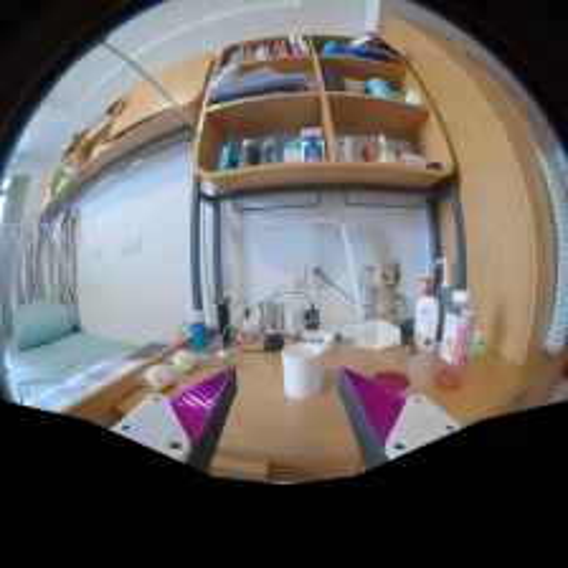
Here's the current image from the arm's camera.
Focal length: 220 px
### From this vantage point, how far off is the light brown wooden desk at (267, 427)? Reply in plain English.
The distance between the camera and the light brown wooden desk at (267, 427) comes out to 28.7 cm.

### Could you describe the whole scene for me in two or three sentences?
A wooden desk stands in a small bedroom, with a white cup near the middle and cables, bottles and other odds and ends towards the back. Wooden shelves holding books and small containers hang above it, and a bed with a blue-green pillow is off to the left. Two gripper fingers with magenta ribbed inserts reach in from the bottom of the view.

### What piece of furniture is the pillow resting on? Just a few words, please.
On the bed

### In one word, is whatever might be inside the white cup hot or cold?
Unknown

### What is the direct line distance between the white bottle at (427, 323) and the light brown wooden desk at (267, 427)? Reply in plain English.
The light brown wooden desk at (267, 427) lies at a distance from the white bottle at (427, 323) of about 50.7 cm.

